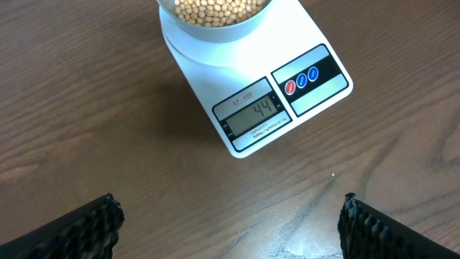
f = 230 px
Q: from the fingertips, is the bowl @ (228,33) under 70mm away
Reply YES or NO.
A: NO
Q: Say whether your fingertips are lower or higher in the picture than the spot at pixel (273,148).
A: lower
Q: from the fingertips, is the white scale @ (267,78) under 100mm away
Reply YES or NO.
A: NO
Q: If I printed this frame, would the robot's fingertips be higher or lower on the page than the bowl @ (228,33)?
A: lower
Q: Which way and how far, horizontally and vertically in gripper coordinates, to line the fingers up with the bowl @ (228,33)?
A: left: 2mm; up: 58mm
